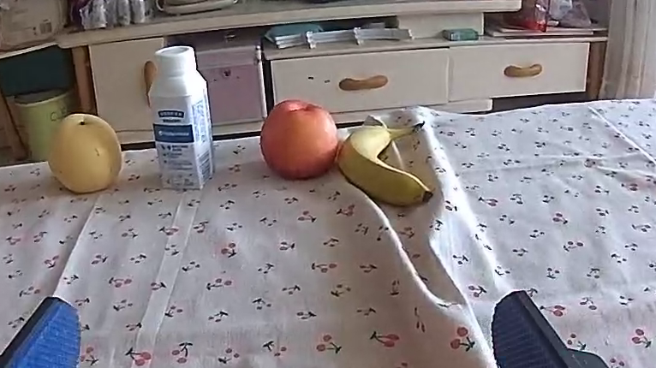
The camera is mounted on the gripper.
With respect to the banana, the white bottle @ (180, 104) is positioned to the left in the frame.
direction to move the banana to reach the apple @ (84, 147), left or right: left
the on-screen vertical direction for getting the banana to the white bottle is up
